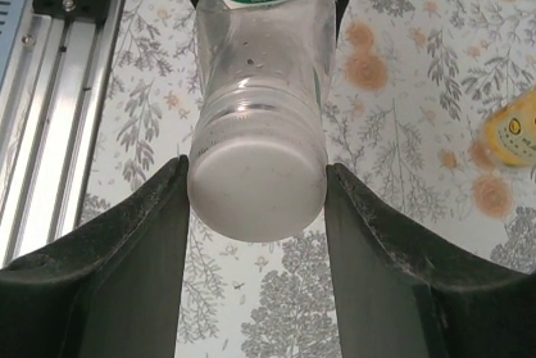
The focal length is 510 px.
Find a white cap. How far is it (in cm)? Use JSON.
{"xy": [257, 177], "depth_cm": 13.5}
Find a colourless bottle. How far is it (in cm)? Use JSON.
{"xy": [263, 59], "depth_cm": 16.6}
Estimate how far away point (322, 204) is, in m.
0.144
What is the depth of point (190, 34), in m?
0.510
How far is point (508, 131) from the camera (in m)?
0.460
